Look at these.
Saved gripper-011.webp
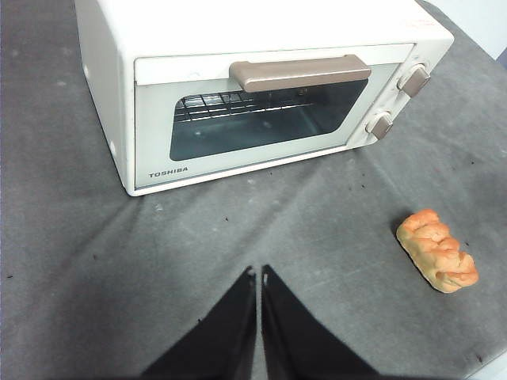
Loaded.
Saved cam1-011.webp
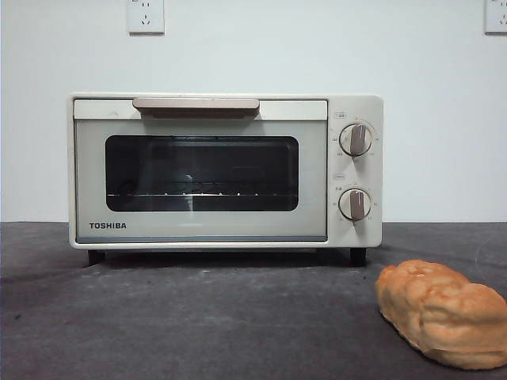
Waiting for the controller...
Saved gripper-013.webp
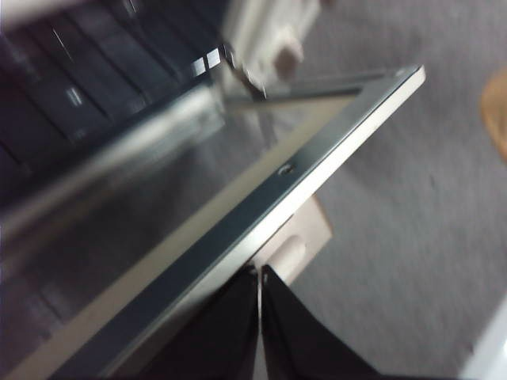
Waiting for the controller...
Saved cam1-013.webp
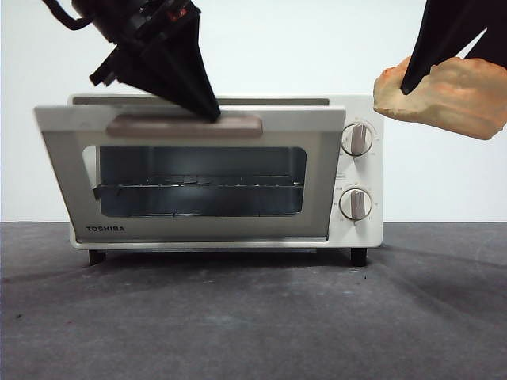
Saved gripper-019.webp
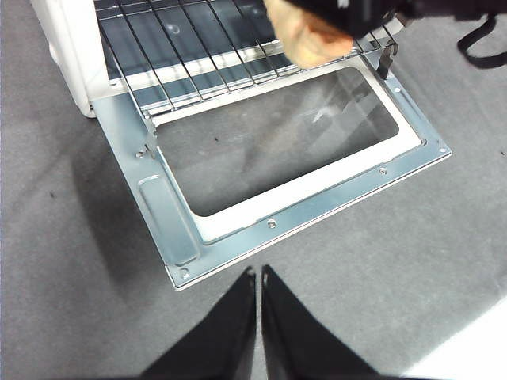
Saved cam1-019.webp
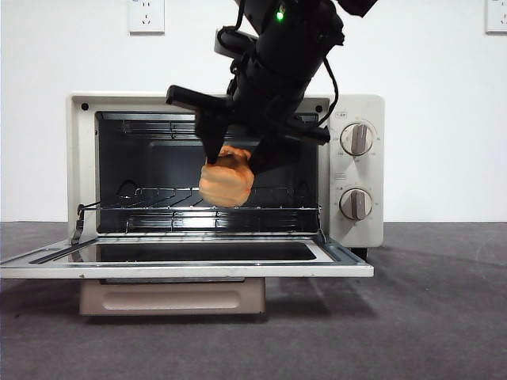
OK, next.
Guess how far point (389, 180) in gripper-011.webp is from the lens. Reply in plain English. I'd estimate 21.5 in.
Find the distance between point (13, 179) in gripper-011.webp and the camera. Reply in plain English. Roughly 15.1 in.
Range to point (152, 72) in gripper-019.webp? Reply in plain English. 11.5 in or so.
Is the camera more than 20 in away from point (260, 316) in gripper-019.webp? no
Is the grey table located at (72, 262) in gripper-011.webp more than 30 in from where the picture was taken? no
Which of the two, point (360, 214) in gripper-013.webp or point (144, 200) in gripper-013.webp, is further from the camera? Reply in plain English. Point (360, 214) in gripper-013.webp is more distant.
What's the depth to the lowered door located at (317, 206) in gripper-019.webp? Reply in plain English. Looks like 11.6 in.
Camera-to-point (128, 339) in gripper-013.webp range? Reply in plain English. That's 3.5 in.
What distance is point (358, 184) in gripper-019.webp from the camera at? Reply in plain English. Somewhere near 12.3 in.
